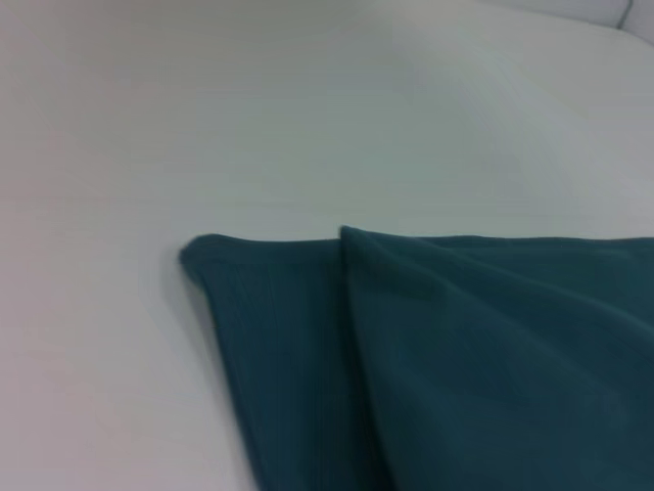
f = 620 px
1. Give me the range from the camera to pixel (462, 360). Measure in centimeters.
Around 29.3 centimeters.
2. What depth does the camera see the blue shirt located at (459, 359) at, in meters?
Roughly 0.293 meters.
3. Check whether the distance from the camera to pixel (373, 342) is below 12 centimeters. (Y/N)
N
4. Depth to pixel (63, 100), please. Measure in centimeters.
I'd say 41.4 centimeters.
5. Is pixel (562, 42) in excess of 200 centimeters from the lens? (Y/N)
N
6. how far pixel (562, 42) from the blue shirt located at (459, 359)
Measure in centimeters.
Straight line: 75.5 centimeters.
